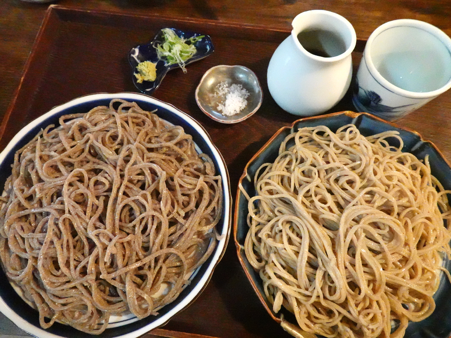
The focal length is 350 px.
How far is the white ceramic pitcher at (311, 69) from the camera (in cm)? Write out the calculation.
Endpoints: (311, 10), (311, 115)
Physical size ≈ 10.0 cm
Size in the image = 115 - 10 = 105 px
Distance = focal length * physical size / size in the image = 350 * 10.0 / 105 = 33.3 cm
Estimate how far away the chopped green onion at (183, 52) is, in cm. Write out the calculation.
Endpoints: (157, 56), (204, 36)
Physical size ≈ 5.9 cm
Size in the image = sqrt((204 - 157)^2 + (56 - 36)^2) = 51 px
Distance = focal length * physical size / size in the image = 350 * 5.9 / 51 = 40.5 cm
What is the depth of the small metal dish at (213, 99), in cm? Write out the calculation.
Endpoints: (195, 94), (262, 94)
Physical size ≈ 7.5 cm
Size in the image = 262 - 195 = 67 px
Distance = focal length * physical size / size in the image = 350 * 7.5 / 67 = 39.2 cm
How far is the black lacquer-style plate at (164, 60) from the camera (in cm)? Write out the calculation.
Endpoints: (134, 84), (209, 36)
Physical size ≈ 10.3 cm
Size in the image = sqrt((209 - 134)^2 + (84 - 36)^2) = 89 px
Distance = focal length * physical size / size in the image = 350 * 10.3 / 89 = 40.5 cm
